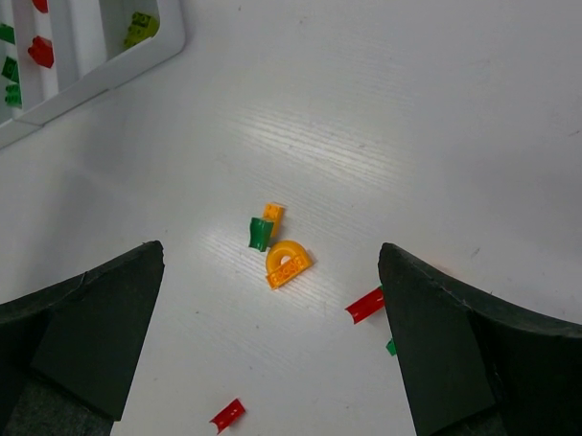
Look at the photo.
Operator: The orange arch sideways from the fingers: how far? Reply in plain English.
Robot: Just about 0.9 cm to the right.
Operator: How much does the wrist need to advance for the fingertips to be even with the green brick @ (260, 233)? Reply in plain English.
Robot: The green brick @ (260, 233): 13.3 cm.
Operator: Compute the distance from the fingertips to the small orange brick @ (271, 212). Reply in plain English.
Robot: About 23.3 cm from the small orange brick @ (271, 212).
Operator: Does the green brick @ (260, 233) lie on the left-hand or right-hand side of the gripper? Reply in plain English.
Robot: Left, I think.
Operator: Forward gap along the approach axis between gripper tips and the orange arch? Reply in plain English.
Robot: Close to 11.1 cm.
